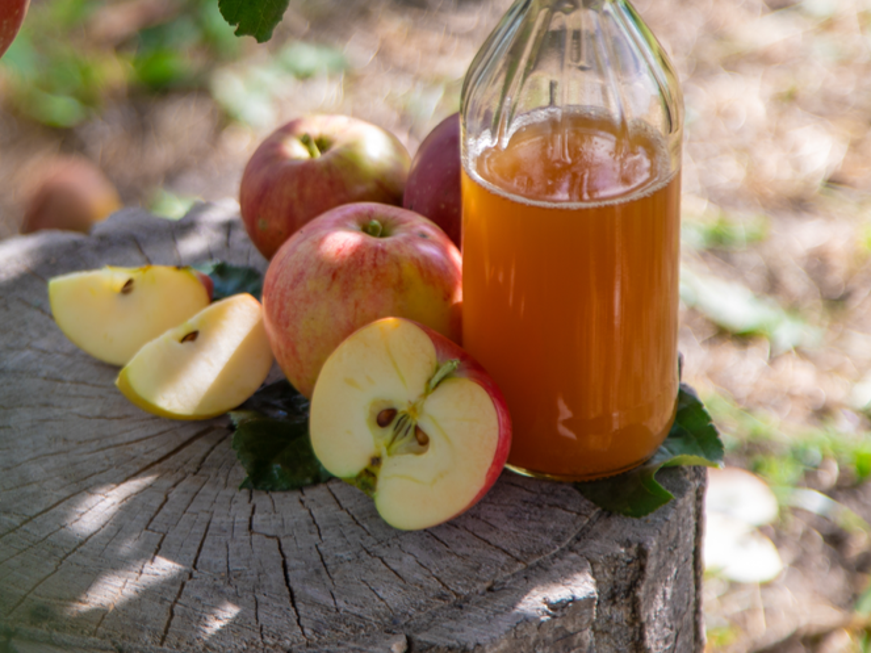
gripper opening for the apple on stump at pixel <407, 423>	7.5 centimeters
